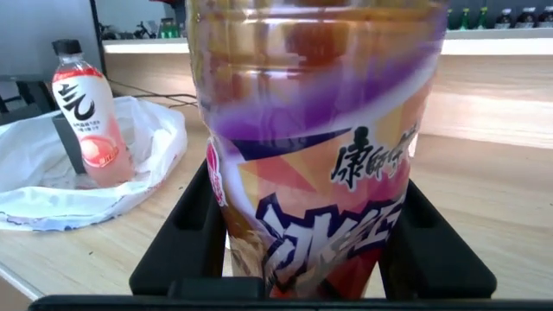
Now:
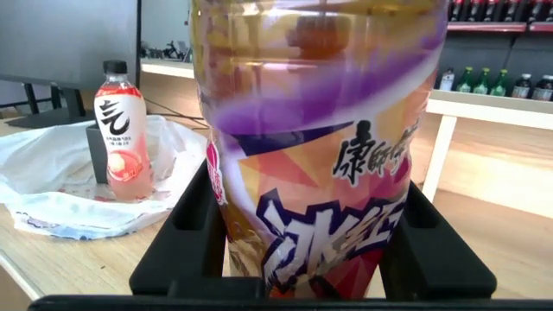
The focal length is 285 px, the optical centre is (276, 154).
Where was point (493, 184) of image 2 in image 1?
[475, 121]
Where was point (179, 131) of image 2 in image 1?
[152, 110]
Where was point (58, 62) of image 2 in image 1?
[14, 54]
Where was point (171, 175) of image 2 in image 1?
[151, 155]
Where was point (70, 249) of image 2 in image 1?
[56, 240]
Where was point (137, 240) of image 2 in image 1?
[124, 223]
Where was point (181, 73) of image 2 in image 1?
[150, 50]
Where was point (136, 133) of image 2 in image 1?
[105, 116]
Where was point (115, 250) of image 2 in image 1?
[102, 235]
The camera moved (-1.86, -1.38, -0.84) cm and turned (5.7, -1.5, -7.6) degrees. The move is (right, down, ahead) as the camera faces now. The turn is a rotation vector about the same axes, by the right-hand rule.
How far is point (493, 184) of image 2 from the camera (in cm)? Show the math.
Match in image 1: (475, 121)
Lens distortion: small
Without the rotation = (475, 121) rotated by (-5.7, 1.5, 7.6) degrees = (487, 177)
Parallax in y = 177 − 184 = -7 px, too small to triangulate
Estimated depth ≈ 48.4 cm
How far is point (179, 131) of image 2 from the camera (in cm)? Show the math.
Match in image 1: (152, 110)
Lens distortion: small
Without the rotation = (152, 110) rotated by (-5.7, 1.5, 7.6) degrees = (167, 124)
Parallax in x = 167 − 179 = -12 px
Pixels from centre = 167 − 276 = -109 px
Depth = (focal length × move right − pixels from centre × move ahead) / parallax = (285 × (-1.86) − (-109) × (-0.84)) / (-12) = (-530.1 − 91.56) / (-12) = -621.66 / (-12) = 51.8 cm
